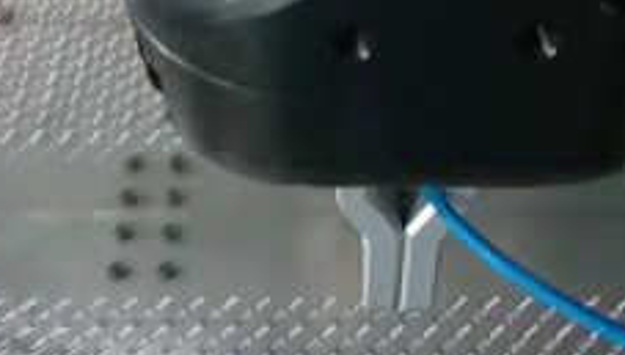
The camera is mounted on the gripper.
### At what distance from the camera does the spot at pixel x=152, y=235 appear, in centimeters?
The depth is 54 cm.

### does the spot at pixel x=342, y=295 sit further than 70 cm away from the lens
No.

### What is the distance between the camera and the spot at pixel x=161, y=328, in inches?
I'd estimate 19 in.

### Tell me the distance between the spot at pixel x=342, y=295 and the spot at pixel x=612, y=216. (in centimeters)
About 19 cm.

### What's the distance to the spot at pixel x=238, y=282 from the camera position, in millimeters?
About 517 mm.

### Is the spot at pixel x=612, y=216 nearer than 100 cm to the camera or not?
Yes.

